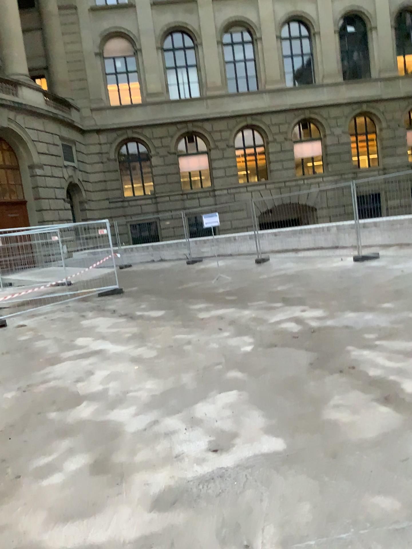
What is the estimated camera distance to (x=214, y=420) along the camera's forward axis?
337 centimetres

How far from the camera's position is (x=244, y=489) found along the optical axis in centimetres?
244

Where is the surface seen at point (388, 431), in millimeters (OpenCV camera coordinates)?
(1152, 1022, 2861)

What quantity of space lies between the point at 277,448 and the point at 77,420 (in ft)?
5.72

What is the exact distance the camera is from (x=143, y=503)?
7.97ft

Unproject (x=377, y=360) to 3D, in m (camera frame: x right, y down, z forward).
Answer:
(1.58, 0.84, 4.16)

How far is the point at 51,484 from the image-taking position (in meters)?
2.75

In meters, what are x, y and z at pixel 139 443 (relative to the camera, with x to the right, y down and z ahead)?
(-0.45, 1.21, 3.14)

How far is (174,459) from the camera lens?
2.86m

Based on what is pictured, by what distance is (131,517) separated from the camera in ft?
7.64

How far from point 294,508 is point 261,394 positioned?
155cm

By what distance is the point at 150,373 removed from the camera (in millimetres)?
4773

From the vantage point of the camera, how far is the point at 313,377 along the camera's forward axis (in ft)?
13.1

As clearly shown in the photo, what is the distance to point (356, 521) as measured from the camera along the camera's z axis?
2.07 m

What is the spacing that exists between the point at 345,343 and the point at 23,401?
10.8 ft
